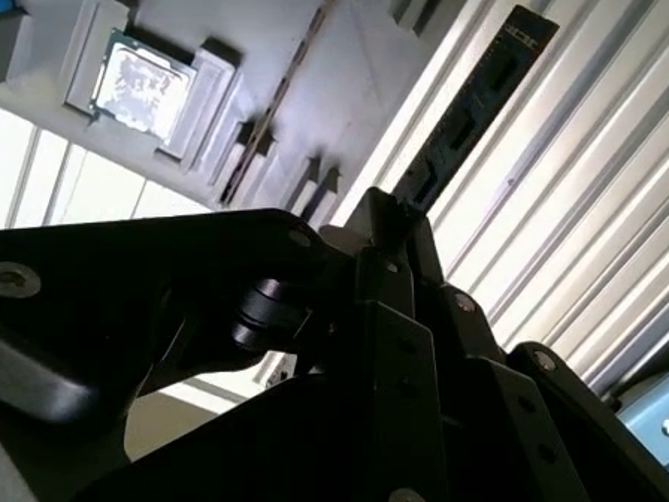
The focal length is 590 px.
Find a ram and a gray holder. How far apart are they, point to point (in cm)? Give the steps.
Ram: pixel (481, 96), depth ≈ 13.6 cm
Gray holder: pixel (215, 85), depth ≈ 25.7 cm
Difference in the image plane ≈ 9.8 cm
Depth difference = 25.7 - 13.6 = 12.1 cm
Total distance = √(difference in the image plane² + depth difference²) = √(9.8² + 12.1²) = 15.6 cm
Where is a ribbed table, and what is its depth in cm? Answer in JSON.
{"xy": [662, 118], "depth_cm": 28.0}
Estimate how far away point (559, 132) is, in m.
0.28
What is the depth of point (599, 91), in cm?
27.4
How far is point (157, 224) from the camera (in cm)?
9.5
